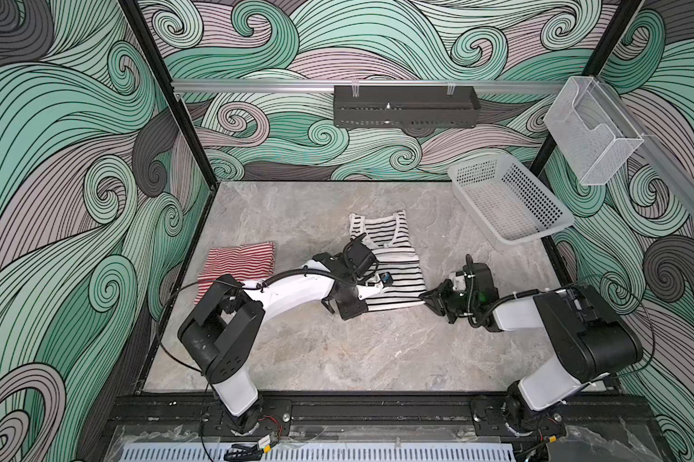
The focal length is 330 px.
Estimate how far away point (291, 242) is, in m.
1.060
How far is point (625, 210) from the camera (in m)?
0.839
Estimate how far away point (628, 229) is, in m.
0.831
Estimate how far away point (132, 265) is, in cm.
84.2
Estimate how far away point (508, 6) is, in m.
0.833
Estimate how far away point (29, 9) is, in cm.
57.3
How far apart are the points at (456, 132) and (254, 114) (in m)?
0.667
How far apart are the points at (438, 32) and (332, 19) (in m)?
0.276
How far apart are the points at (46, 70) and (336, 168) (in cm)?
80.3
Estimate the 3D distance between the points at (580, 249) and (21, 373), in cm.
133.0
